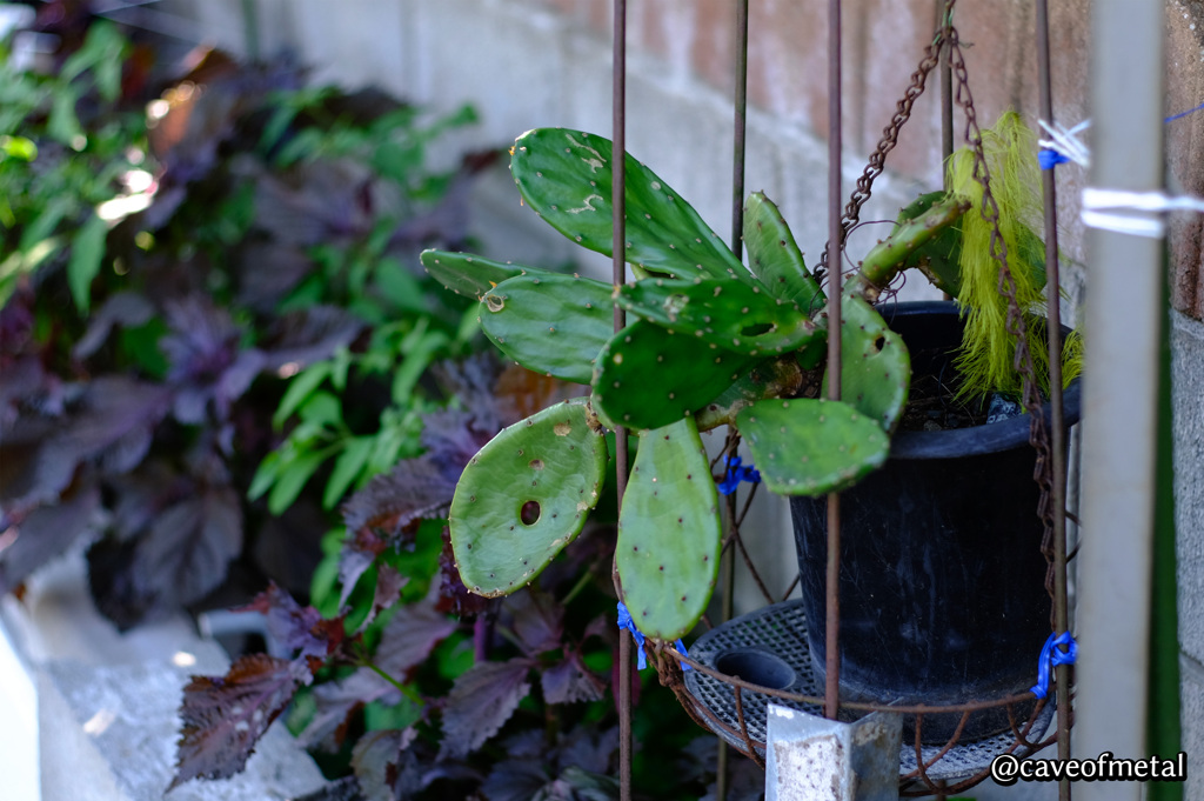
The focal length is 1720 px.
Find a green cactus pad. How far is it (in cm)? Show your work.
Pixel: (588, 209)
Endpoints: (513, 147), (751, 282)
Apparent size = √((751 - 513)² + (282 - 147)²) = 274 px
Physical size ≈ 17.8 cm
Depth = focal length · physical size / apparent size = 1720 · 17.8 / 274 = 111.7 cm
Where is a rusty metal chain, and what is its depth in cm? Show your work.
Pixel: (1014, 312)
Endpoints: (951, 28), (1052, 596)
Apparent size = √((1052 - 951)² + (596 - 28)²) = 577 px
Physical size ≈ 33.7 cm
Depth = focal length · physical size / apparent size = 1720 · 33.7 / 577 = 100.5 cm
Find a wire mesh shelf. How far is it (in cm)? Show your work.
Pixel: (798, 676)
Endpoints: (690, 647), (1025, 755)
Apparent size = √((1025 - 690)² + (755 - 647)²) = 352 px
Physical size ≈ 24.4 cm
Depth = focal length · physical size / apparent size = 1720 · 24.4 / 352 = 119.2 cm
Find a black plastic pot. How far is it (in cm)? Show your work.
Pixel: (935, 558)
Endpoints: (927, 739), (949, 305)
Apparent size = √((949 - 927)² + (739 - 305)²) = 435 px
Physical size ≈ 27.2 cm
Depth = focal length · physical size / apparent size = 1720 · 27.2 / 435 = 107.5 cm
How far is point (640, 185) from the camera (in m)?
1.14
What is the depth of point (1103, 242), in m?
0.84
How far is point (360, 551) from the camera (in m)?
1.47
